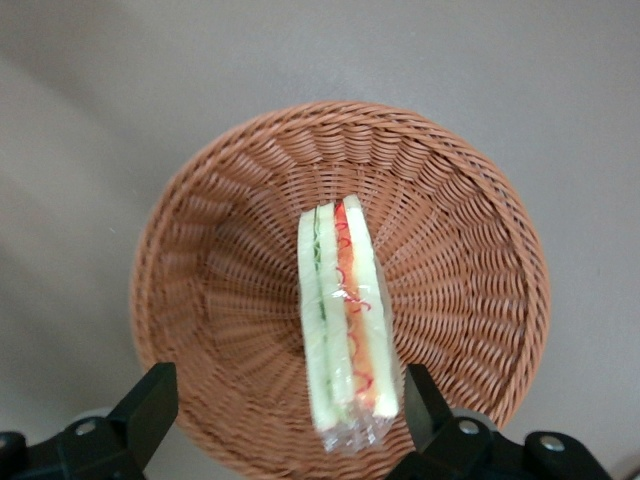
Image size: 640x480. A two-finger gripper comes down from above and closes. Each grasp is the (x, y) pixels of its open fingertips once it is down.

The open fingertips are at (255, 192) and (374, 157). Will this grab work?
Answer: No

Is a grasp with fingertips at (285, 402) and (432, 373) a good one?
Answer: Yes

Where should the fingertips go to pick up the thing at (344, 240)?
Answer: [[275, 358], [427, 336]]

